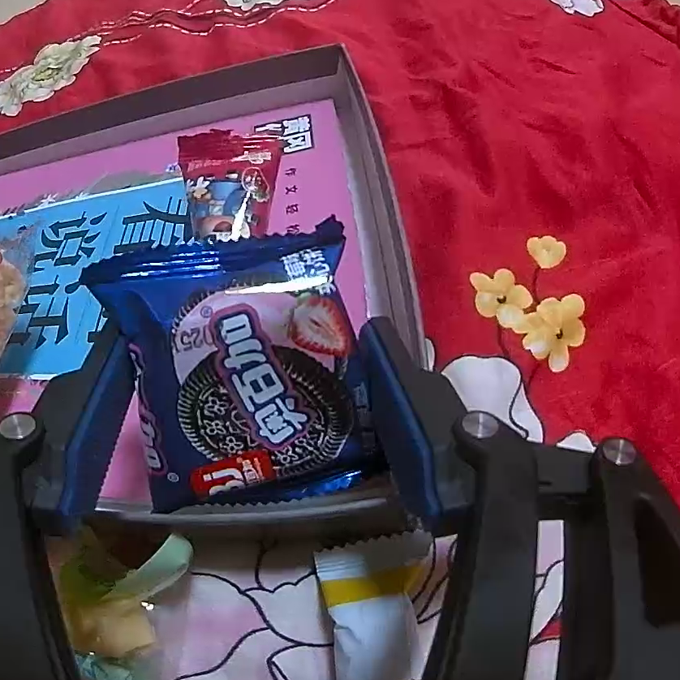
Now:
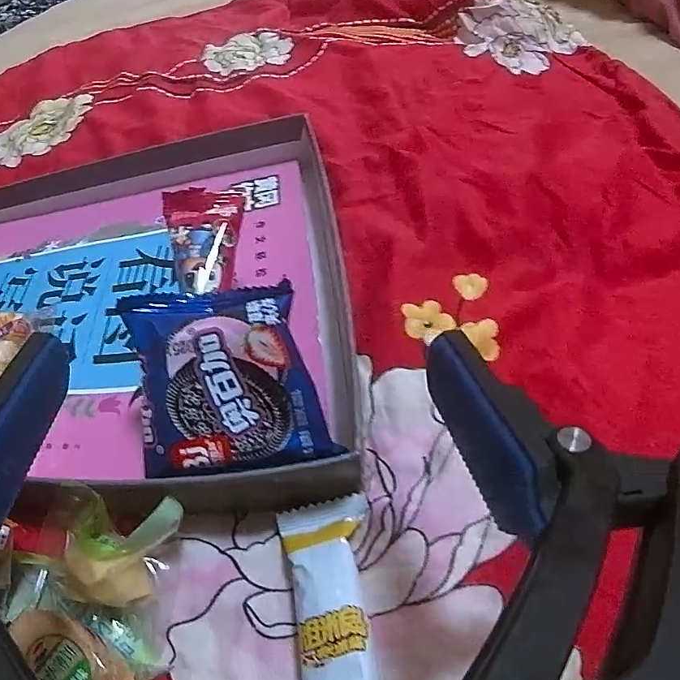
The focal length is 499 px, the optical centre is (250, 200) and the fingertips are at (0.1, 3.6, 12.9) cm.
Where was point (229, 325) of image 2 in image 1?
[264, 300]
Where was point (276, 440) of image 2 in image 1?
[331, 445]
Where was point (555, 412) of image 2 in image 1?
[656, 414]
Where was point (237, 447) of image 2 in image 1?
[280, 461]
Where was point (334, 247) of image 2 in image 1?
[384, 199]
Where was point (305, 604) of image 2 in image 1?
[349, 672]
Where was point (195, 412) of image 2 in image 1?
[221, 425]
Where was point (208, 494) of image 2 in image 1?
[227, 528]
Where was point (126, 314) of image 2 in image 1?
[116, 282]
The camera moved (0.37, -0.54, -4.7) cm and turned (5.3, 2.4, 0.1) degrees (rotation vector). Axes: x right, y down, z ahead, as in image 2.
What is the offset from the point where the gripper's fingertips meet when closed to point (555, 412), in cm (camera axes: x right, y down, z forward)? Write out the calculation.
Same point in image 1: (656, 414)
Lens distortion: too large to triangulate
Estimated depth: about 14.6 cm
Right of the camera: about 11.2 cm
Down from the camera: about 7.8 cm
From the fingertips = (right, down, depth) - fingertips = (11.2, 7.8, 14.6) - (0.1, 3.6, 12.9) = (11.1, 4.2, 1.7) cm
Between the fingers? no
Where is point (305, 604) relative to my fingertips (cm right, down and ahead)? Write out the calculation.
Same point in image 1: (349, 672)
Lens distortion: too large to triangulate
Estimated depth: about 10.8 cm
Right of the camera: about 1.6 cm
Down from the camera: about 11.6 cm
From the fingertips = (right, down, depth) - fingertips = (1.6, 11.6, 10.8) - (0.1, 3.6, 12.9) = (1.5, 8.0, -2.1) cm
Between the fingers? no
